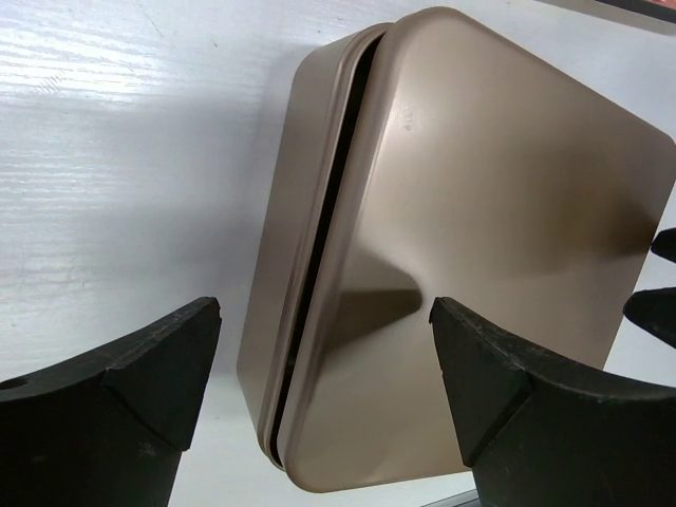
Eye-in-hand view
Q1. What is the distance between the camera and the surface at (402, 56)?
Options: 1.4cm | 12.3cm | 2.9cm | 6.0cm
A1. 12.3cm

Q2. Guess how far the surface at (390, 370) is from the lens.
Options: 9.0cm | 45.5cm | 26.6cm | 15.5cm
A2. 15.5cm

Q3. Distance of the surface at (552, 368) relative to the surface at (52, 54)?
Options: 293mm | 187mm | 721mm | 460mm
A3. 187mm

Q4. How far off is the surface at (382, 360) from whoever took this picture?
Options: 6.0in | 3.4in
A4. 6.0in

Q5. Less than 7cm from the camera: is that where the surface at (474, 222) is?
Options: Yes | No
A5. No

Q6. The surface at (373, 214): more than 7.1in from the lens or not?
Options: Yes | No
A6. No

